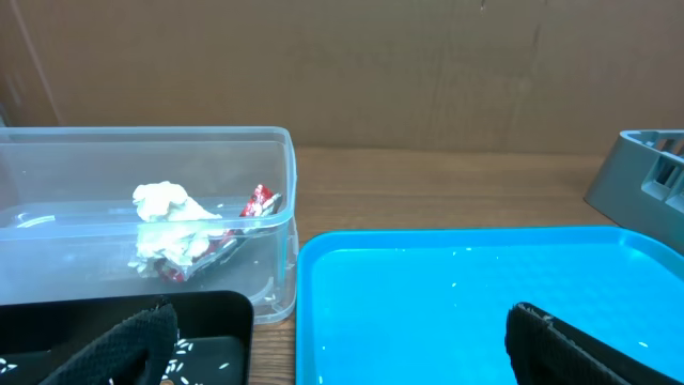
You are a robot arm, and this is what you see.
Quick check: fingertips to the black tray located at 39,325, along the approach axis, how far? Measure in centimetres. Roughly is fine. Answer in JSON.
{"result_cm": 11}
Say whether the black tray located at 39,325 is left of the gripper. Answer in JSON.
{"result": true}
